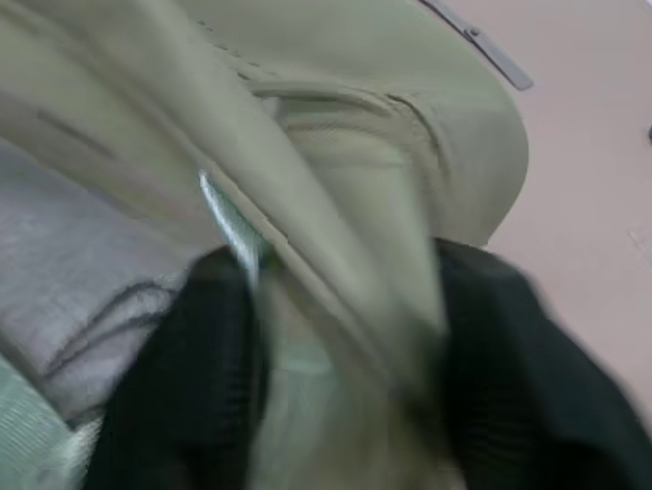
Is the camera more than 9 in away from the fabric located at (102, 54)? No
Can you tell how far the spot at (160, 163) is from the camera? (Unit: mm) 100 mm
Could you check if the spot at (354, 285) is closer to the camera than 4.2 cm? No
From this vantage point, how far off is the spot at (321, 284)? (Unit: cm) 7.6 cm
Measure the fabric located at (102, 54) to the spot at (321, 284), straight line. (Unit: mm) 52 mm
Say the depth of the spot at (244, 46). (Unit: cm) 11.2 cm
